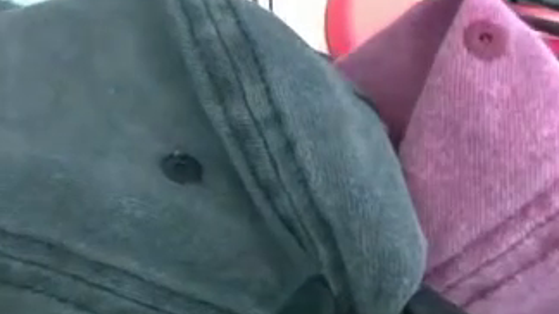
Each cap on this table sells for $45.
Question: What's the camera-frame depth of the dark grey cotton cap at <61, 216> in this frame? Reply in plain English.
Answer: About 0.128 metres.

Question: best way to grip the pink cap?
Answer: gently pinch a fold of fabric

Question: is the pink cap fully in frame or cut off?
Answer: cut off by the frame edge

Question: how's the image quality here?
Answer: It's a bit soft and low-res, but the fabric seams are still visible.

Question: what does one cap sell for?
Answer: $45

